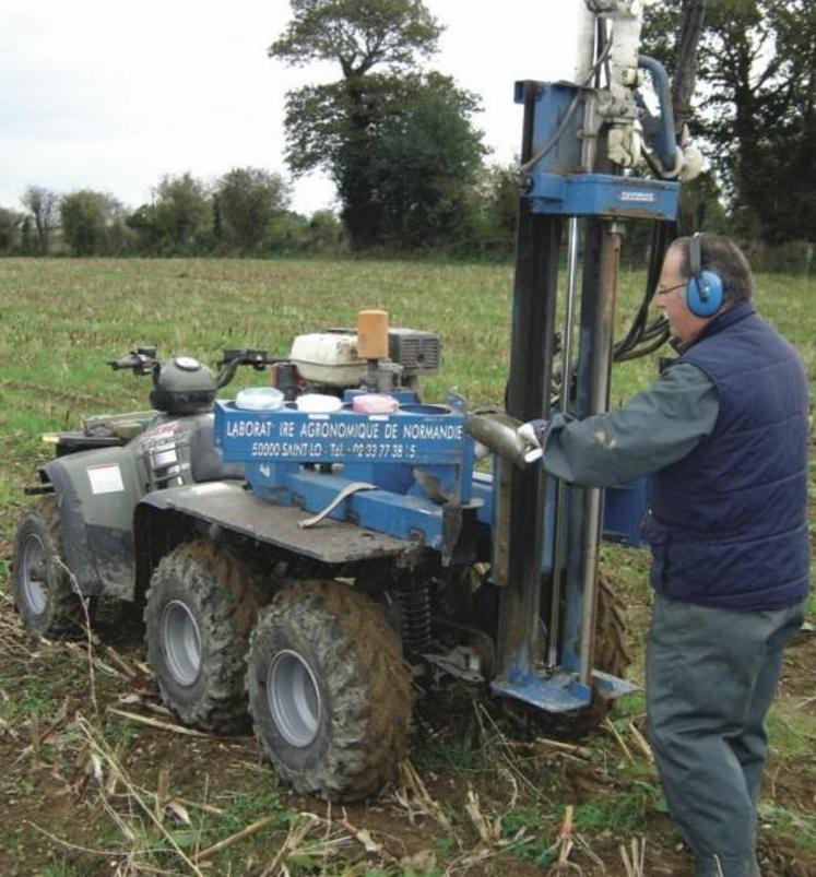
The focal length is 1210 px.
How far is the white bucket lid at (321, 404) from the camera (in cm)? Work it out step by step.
Edge pixels: (295, 403), (342, 403)
Physical span ≈ 15.8 cm
Span in the image = 342 - 295 = 47 px
Distance from the camera = focal length × physical span / span in the image = 1210 × 15.8 / 47 = 406.8 cm
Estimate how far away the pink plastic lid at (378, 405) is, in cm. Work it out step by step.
Edge pixels: (351, 404), (398, 404)
Physical span ≈ 15.6 cm
Span in the image = 398 - 351 = 47 px
Distance from the camera = focal length × physical span / span in the image = 1210 × 15.6 / 47 = 401.6 cm
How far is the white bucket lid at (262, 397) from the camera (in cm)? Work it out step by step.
Edge pixels: (234, 399), (284, 398)
Physical span ≈ 16.4 cm
Span in the image = √((284 - 234)² + (399 - 398)²) = 50 px
Distance from the camera = focal length × physical span / span in the image = 1210 × 16.4 / 50 = 396.9 cm
